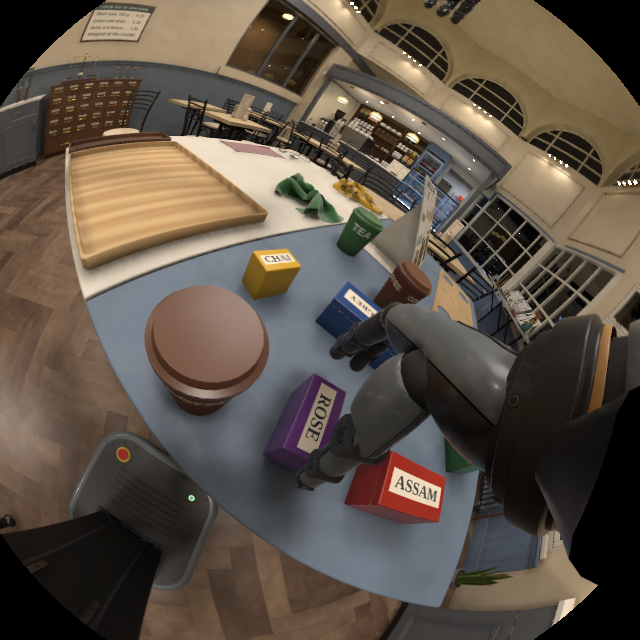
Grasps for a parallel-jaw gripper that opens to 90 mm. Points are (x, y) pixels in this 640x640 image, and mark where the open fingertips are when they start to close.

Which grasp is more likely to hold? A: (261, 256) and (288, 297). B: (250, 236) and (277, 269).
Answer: A

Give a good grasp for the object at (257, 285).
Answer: [[239, 270], [297, 279]]

